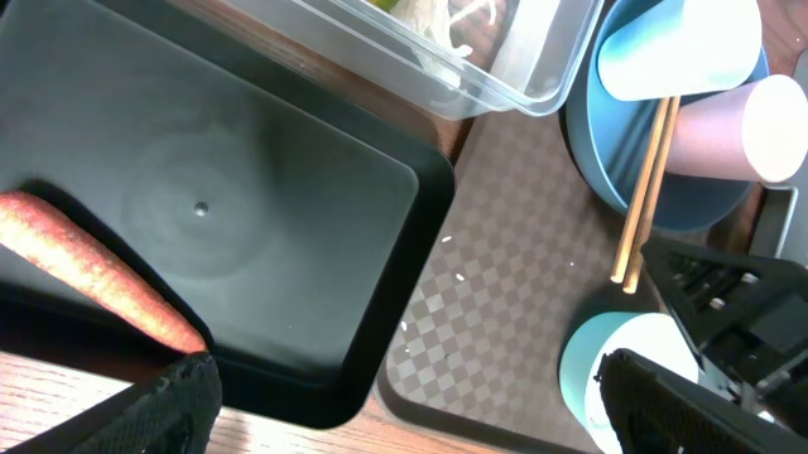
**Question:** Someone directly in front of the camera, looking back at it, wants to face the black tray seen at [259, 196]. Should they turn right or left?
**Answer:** Right

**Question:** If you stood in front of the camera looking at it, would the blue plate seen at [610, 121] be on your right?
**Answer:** No

